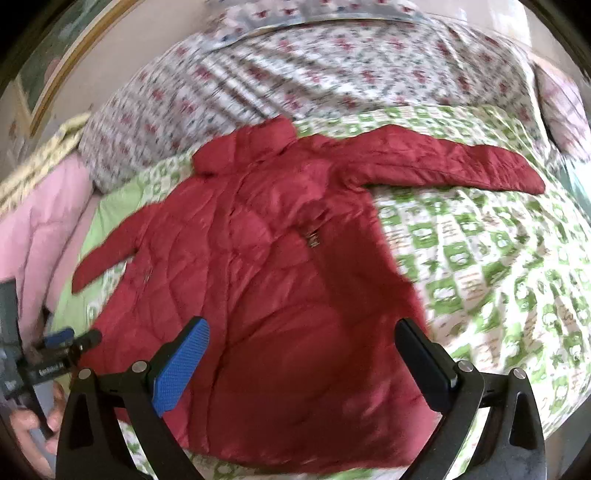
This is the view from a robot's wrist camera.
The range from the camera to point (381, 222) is 30.2 centimetres.
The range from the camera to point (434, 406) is 6.0 centimetres.
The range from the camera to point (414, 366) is 8.0 centimetres.
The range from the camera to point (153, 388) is 5.5 centimetres.
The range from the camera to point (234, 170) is 47.0 centimetres.
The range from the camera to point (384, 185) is 34.2 centimetres.
